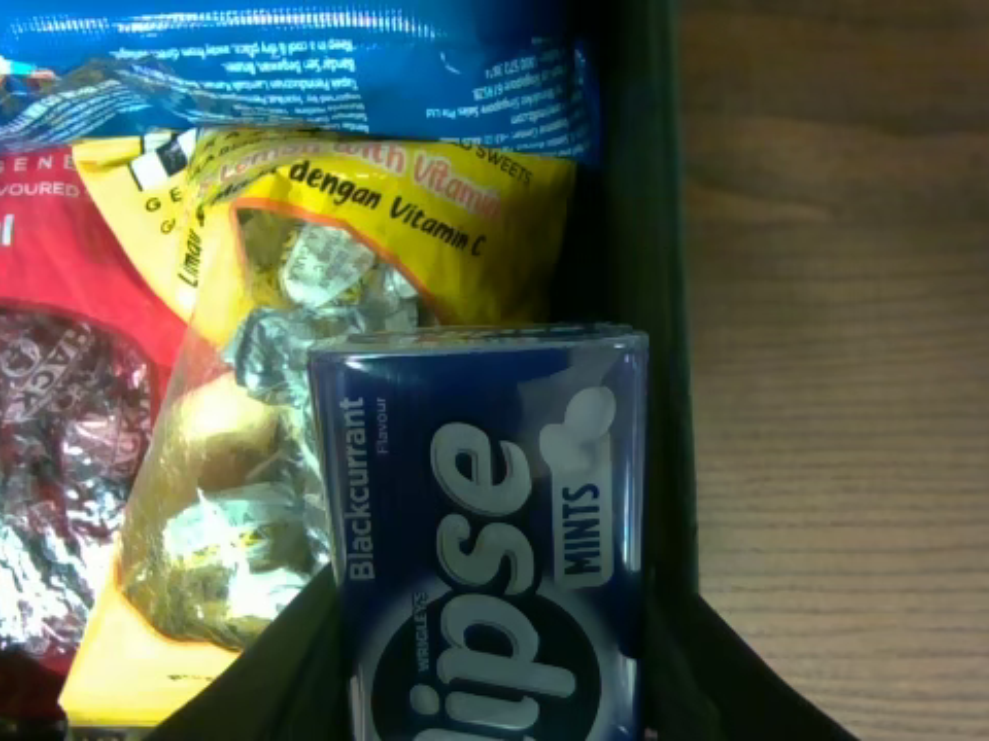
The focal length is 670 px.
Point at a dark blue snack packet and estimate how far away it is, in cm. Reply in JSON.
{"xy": [485, 422], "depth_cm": 7.3}
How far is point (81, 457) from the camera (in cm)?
12.5
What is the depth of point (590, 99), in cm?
12.7
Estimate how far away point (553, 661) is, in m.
0.076
